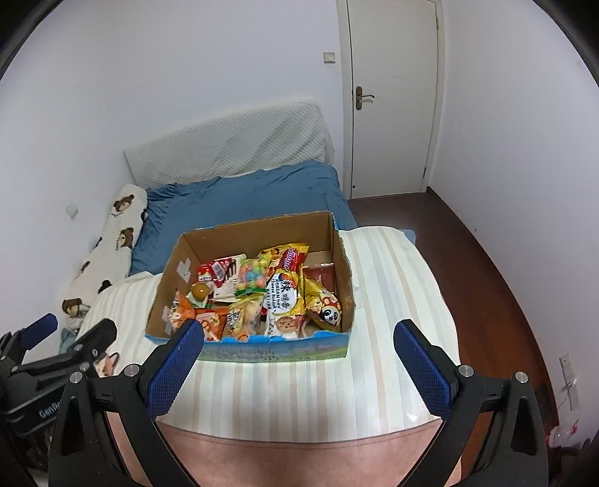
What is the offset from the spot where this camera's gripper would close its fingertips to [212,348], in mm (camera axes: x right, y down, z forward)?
(-137, 109, 188)

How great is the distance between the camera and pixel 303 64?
1211 mm

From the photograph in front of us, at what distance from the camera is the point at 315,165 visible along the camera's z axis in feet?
4.984

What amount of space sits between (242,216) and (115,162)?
1.128 metres

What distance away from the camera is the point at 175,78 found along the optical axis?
3.413 ft

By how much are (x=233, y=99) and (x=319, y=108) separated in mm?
598

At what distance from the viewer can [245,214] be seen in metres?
1.156

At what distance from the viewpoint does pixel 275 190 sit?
1.312 m

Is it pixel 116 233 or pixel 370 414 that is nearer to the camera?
pixel 370 414

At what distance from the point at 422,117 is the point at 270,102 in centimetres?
136.6

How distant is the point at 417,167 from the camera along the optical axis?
1.949 m

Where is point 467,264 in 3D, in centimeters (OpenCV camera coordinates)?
(129.4, 8.0, 144.3)

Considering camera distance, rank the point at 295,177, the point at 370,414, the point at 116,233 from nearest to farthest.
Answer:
the point at 370,414, the point at 116,233, the point at 295,177

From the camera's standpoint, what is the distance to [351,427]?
272 millimetres

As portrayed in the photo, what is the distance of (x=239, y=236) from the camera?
486 millimetres

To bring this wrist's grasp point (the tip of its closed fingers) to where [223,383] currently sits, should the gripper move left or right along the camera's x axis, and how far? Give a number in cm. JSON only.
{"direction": "left", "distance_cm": 13.6}

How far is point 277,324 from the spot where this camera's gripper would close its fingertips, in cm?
26.8

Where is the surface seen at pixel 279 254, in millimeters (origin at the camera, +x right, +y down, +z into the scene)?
(-44, 1, 484)

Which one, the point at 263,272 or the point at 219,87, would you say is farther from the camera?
the point at 219,87

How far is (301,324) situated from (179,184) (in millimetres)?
1472

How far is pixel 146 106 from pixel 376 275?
1.759 metres

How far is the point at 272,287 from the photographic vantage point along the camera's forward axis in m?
0.434

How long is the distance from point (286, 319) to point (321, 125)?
1477 millimetres

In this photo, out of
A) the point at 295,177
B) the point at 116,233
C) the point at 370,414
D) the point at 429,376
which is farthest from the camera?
the point at 295,177

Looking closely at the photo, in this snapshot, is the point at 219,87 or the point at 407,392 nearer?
the point at 407,392

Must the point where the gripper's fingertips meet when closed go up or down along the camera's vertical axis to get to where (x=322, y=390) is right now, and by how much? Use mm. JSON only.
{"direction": "down", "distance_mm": 181}

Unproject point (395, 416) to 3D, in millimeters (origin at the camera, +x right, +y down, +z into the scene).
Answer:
(150, 255, 272)
